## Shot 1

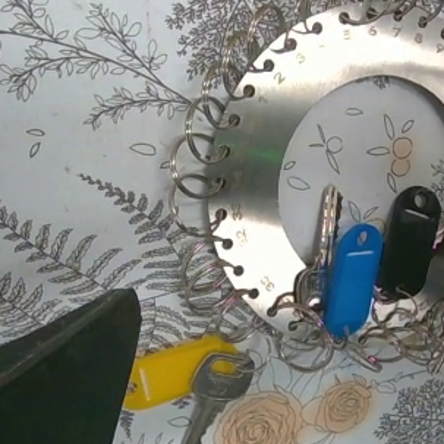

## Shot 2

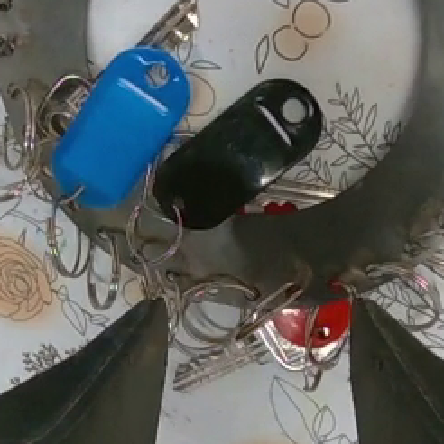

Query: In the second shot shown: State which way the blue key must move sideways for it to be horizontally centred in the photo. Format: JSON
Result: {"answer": "right"}
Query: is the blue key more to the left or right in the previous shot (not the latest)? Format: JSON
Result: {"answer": "right"}
